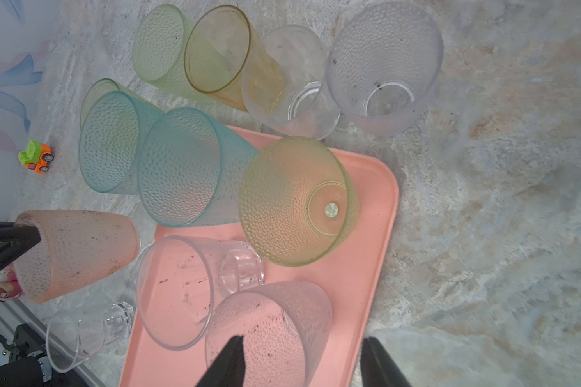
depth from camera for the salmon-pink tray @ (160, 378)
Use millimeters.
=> Around 327mm
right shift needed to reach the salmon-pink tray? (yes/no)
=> No
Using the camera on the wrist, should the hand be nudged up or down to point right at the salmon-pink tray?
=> Down
